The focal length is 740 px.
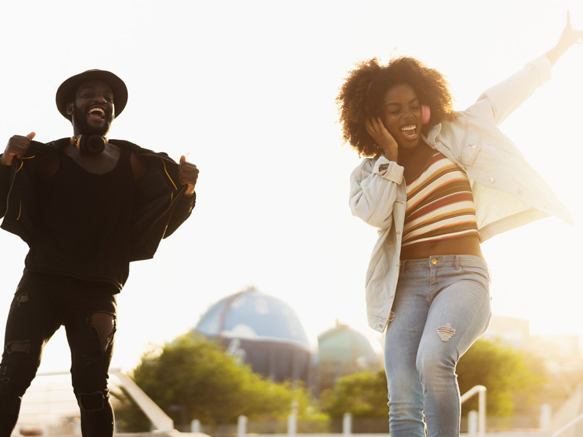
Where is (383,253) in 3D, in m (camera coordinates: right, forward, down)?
(0.47, 3.82, 0.18)

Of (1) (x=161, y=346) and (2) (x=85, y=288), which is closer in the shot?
(2) (x=85, y=288)

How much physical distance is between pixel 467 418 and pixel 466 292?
1177 inches

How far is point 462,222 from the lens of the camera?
12.0 feet

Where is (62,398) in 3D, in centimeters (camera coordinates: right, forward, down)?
(-206, 671, 162)

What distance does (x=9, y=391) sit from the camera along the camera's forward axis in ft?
10.7

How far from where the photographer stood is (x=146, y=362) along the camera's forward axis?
35.8 meters

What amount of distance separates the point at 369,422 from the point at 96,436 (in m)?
30.5

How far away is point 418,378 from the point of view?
3566mm

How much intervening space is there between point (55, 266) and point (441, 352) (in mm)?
1807

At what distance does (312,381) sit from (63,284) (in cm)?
5330

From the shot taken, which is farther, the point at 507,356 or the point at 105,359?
the point at 507,356

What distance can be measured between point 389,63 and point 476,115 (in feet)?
1.82

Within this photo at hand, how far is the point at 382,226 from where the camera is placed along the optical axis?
370cm

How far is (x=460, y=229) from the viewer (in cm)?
363

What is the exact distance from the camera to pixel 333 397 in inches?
1473

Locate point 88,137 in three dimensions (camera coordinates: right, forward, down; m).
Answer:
(-1.00, 3.65, -0.40)

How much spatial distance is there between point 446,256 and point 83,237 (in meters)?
1.74

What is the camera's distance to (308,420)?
35.5 m

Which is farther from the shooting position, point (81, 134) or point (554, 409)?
point (554, 409)

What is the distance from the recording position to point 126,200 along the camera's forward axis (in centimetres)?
372
